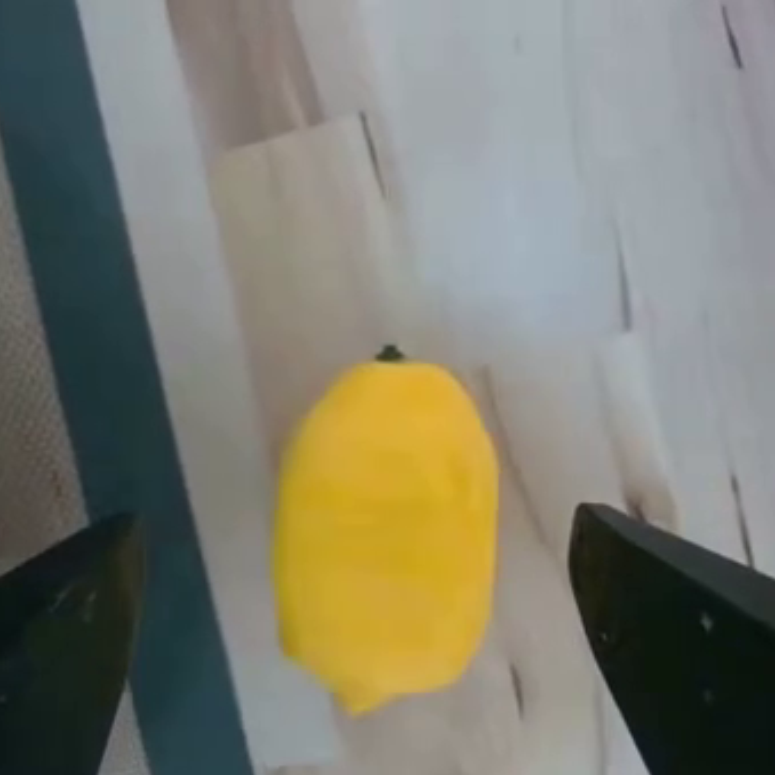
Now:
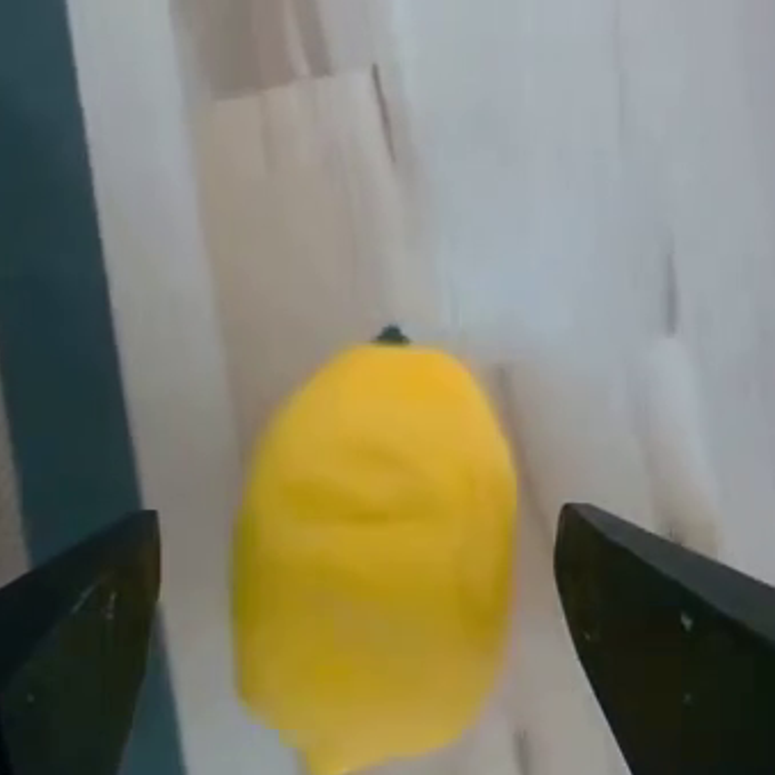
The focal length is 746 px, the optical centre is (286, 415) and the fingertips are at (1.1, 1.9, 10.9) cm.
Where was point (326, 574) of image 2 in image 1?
[348, 554]
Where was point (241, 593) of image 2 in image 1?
[279, 570]
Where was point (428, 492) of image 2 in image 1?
[428, 485]
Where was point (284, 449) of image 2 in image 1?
[307, 453]
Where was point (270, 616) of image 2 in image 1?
[304, 589]
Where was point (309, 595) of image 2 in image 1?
[335, 573]
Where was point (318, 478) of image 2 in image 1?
[337, 478]
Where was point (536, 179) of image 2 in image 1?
[505, 200]
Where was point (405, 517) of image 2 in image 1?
[411, 508]
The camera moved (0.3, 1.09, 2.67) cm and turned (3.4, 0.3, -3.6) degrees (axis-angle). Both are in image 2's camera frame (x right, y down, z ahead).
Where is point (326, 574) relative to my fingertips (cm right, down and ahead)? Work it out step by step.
In image 1: (348, 554)
Lens distortion: small
With the camera's turn undone = (348, 554) rotated by (-3.4, -0.3, 3.6) degrees = (334, 604)
Shift in y = 604 - 574 = 30 px
Pixels from centre = 604 - 415 = 189 px
Depth = (focal length * move down - pixels from centre * move ahead) / shift = (746 * 1.09 - 189 * 2.67) / 30 = (813.14 - 504.63) / 30 = 308.51 / 30 = 10.3 cm
Right of the camera = (x - centre x) * depth / focal length = (326 - 286) * 10.3 / 746 = 0.6 cm
Down from the camera = (y - centre y) * depth / focal length = (574 - 415) * 10.3 / 746 = 2.2 cm
Offset = (right, down, depth) - fingertips = (0.6, 2.2, 10.3) - (1.1, 1.9, 10.9) = (-0.5, 0.3, -0.6) cm
Between the fingers? yes
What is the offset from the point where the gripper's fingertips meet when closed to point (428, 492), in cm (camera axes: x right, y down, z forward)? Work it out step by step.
In image 1: (428, 485)
Lens distortion: small
With the camera's turn undone = (428, 485) rotated by (-3.4, -0.3, 3.6) degrees = (419, 539)
Shift in y = 539 - 492 = 47 px
Pixels from centre = 539 - 415 = 124 px
Depth = (focal length * move down - pixels from centre * move ahead) / shift = (746 * 1.09 - 124 * 2.67) / 47 = (813.14 - 331.08) / 47 = 482.06 / 47 = 10.3 cm
Right of the camera = (x - centre x) * depth / focal length = (428 - 286) * 10.3 / 746 = 2.0 cm
Down from the camera = (y - centre y) * depth / focal length = (492 - 415) * 10.3 / 746 = 1.1 cm
Offset = (right, down, depth) - fingertips = (2.0, 1.1, 10.3) - (1.1, 1.9, 10.9) = (0.9, -0.8, -0.6) cm
Between the fingers? yes
